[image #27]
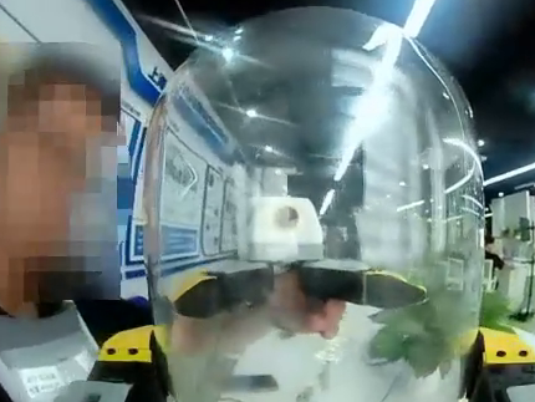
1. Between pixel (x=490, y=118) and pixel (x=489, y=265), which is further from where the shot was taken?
Pixel (x=489, y=265)
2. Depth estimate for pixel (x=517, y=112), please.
1.88 m
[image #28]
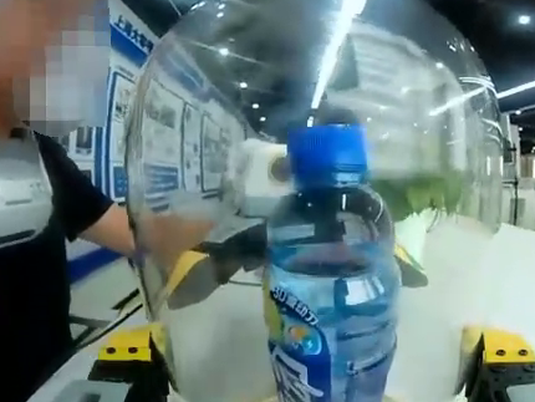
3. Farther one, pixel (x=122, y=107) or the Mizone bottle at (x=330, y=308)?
Pixel (x=122, y=107)
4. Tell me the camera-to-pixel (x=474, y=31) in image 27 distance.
1.34 m
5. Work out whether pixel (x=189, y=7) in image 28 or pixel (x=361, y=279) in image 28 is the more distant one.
Pixel (x=189, y=7) in image 28
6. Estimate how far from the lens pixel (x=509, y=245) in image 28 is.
0.52 m
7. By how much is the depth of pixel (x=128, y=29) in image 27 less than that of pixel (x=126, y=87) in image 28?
0.48 m
